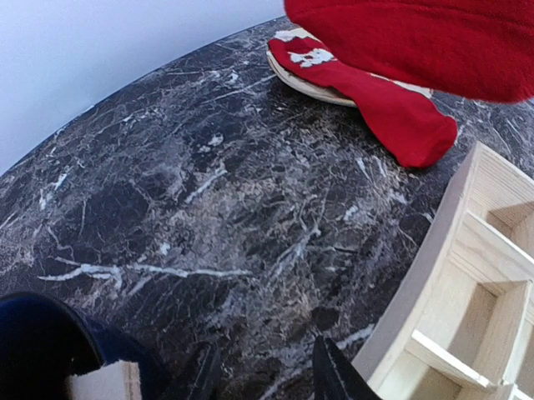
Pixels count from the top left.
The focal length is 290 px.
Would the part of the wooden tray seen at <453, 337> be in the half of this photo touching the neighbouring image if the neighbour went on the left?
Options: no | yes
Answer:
no
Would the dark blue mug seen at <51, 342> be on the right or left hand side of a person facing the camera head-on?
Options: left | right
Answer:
right
